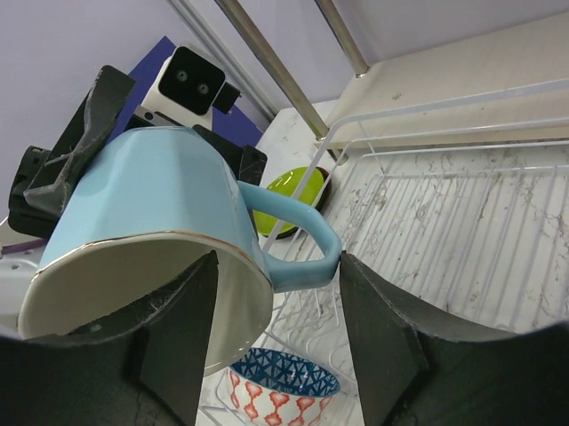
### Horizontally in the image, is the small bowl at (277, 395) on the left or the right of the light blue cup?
Right.

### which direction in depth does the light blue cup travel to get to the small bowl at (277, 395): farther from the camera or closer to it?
Farther.

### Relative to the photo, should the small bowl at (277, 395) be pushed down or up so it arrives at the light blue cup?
Up.

